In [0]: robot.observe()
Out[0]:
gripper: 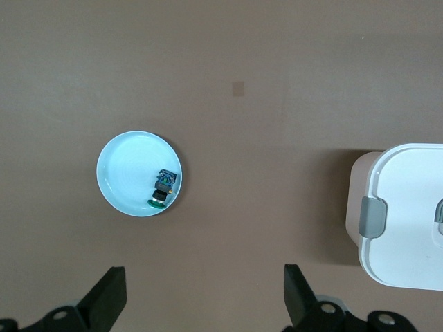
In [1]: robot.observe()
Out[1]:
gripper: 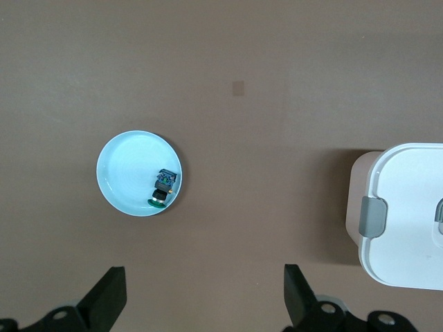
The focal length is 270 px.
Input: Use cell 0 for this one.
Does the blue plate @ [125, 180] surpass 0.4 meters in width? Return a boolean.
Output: false
